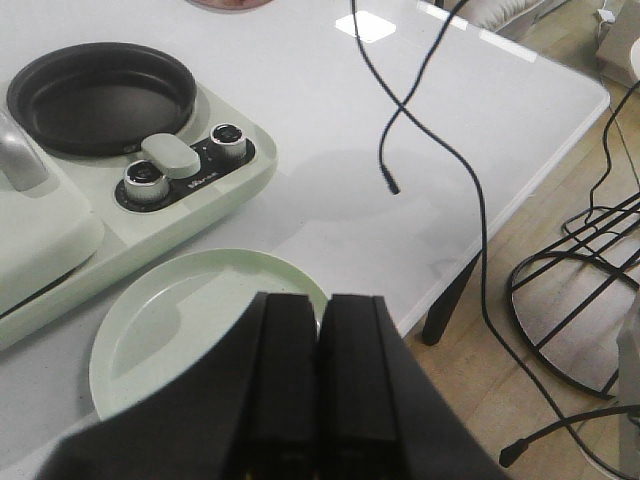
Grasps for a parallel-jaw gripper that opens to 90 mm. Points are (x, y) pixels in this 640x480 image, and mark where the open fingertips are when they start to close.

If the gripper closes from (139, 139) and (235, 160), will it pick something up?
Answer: No

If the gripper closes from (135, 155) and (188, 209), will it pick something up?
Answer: Yes

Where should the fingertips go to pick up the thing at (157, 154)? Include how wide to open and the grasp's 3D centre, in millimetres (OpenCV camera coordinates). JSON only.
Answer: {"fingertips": [[111, 187], [210, 174]], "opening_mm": 79, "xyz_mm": [-131, -31, 407]}

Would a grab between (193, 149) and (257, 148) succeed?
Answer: Yes

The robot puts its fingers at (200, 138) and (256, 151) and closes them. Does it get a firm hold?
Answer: Yes

